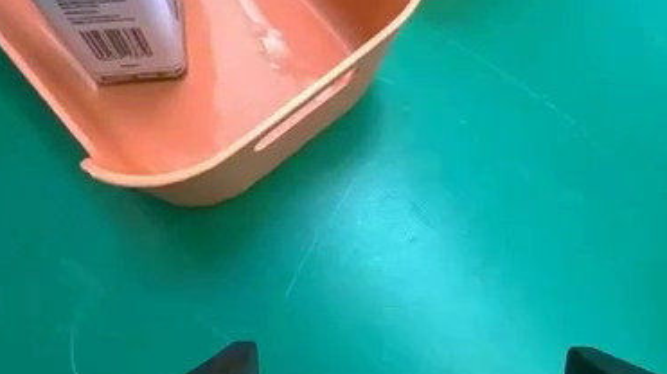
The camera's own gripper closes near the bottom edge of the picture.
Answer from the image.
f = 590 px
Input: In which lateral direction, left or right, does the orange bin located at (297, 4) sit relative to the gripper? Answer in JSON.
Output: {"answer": "left"}
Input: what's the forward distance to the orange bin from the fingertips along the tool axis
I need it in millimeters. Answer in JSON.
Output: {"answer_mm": 208}
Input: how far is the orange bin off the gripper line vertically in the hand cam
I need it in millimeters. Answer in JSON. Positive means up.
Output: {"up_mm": 75}
